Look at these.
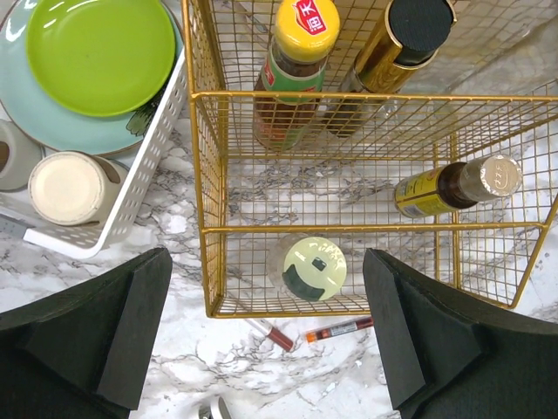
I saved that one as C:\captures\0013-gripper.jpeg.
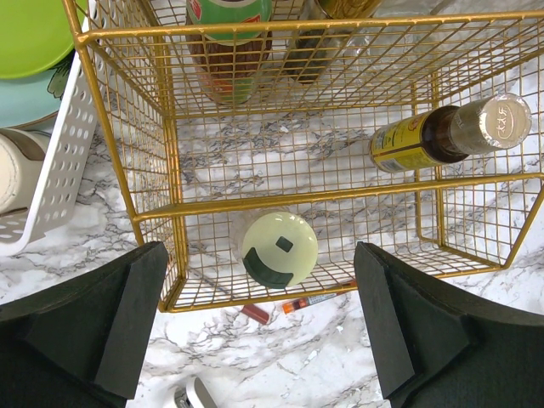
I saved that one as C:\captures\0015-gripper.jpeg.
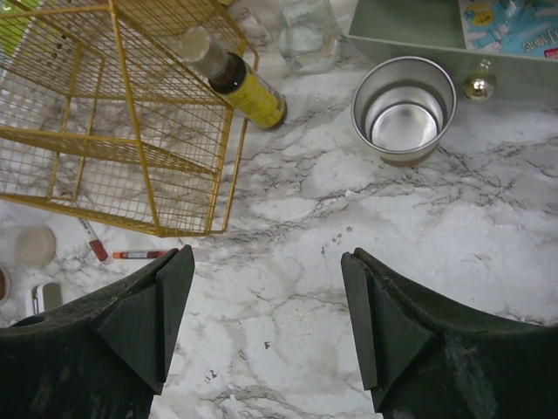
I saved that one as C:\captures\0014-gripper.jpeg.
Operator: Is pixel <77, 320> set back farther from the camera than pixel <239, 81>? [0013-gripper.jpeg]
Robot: No.
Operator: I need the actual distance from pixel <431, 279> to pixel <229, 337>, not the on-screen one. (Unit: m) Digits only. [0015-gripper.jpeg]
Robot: 0.297
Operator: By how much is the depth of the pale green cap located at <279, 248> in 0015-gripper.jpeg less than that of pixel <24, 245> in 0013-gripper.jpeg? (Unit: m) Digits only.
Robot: 0.173
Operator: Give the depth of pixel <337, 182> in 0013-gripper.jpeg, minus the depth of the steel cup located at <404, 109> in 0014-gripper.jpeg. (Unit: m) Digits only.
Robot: 0.059
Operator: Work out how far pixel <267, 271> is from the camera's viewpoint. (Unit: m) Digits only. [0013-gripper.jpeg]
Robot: 0.387
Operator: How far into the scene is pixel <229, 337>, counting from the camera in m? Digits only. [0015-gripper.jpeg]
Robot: 0.354
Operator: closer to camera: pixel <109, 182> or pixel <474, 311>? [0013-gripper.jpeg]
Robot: pixel <474, 311>
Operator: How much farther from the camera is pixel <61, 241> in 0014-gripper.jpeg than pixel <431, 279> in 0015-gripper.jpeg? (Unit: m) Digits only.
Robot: 0.400
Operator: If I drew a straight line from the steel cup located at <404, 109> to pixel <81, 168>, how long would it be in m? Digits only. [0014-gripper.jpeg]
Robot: 0.440
